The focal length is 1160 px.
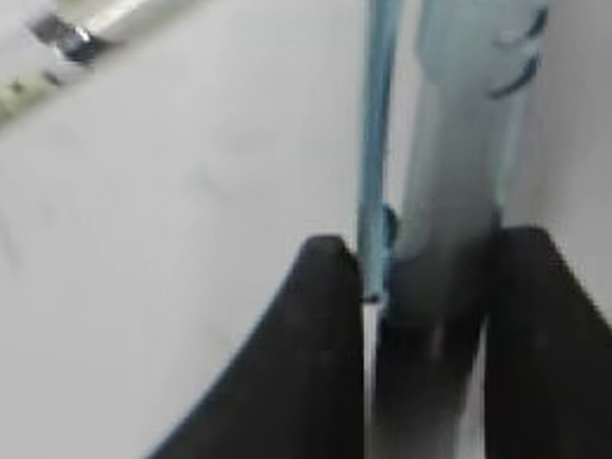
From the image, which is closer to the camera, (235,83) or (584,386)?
(584,386)

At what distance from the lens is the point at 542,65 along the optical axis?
0.19m

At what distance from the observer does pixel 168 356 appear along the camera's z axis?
8.76 inches

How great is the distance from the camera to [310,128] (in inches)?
7.86

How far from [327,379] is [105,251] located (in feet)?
0.42

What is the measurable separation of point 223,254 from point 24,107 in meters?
0.04

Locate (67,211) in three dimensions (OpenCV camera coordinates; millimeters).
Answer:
(-41, -4, 210)

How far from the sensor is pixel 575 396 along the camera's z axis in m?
0.09

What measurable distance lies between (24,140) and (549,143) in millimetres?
90

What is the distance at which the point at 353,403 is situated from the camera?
10.3cm

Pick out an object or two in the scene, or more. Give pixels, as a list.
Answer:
- blue pen (471, 53)

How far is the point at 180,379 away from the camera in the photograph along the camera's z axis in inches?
8.85

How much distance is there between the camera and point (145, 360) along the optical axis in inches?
8.80

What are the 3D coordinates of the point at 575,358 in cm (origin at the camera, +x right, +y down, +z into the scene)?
(2.1, 1.0, 9.2)

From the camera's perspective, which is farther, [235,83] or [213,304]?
[213,304]

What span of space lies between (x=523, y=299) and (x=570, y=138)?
10.1 centimetres

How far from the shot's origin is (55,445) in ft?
0.77
